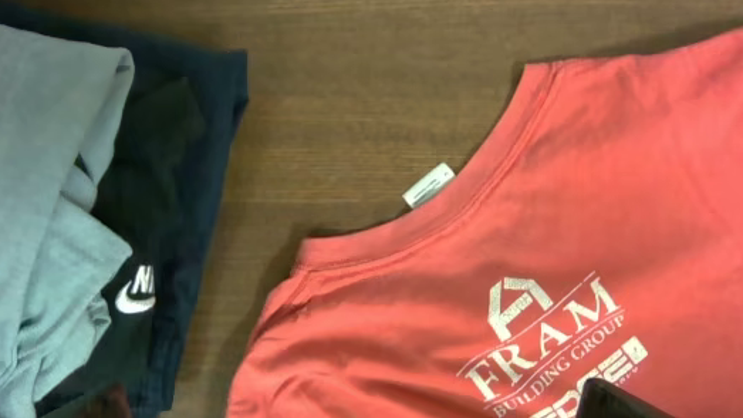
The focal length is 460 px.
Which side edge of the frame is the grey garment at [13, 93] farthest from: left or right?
Right.
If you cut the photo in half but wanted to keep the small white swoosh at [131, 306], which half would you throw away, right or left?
Right.
